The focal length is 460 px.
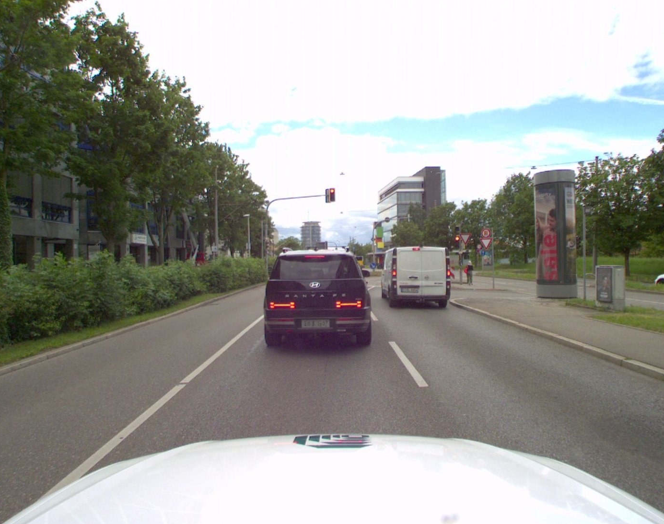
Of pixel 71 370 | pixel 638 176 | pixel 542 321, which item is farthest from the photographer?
pixel 638 176

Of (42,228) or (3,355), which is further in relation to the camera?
(42,228)

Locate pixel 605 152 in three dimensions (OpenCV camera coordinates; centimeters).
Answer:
(2235, -890, 3835)

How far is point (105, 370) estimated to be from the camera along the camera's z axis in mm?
6907

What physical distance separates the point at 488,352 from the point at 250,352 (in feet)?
12.7

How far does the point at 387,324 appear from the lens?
10858mm

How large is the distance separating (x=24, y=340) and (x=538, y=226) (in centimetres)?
1696

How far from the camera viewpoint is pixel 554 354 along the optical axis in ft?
24.5

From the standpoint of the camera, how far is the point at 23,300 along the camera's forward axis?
8577 mm

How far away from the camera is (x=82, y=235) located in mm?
34262

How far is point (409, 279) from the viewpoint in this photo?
14.4 meters

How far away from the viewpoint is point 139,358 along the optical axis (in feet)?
25.1

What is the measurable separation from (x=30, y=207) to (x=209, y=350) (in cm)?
2156

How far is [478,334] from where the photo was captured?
9501mm

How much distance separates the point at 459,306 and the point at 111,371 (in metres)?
11.0

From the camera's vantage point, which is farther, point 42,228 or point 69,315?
point 42,228

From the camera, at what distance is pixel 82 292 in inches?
400

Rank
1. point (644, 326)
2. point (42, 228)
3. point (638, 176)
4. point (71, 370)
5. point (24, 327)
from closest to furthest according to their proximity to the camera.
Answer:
point (71, 370) → point (24, 327) → point (644, 326) → point (42, 228) → point (638, 176)

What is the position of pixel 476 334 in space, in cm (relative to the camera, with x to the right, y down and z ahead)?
(291, 144, 944)

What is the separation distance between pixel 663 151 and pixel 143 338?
44.1 metres

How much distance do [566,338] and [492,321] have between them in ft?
9.86

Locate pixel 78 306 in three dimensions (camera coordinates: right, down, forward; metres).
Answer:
(-5.56, 0.95, 10.09)

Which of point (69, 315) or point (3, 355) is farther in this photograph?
point (69, 315)
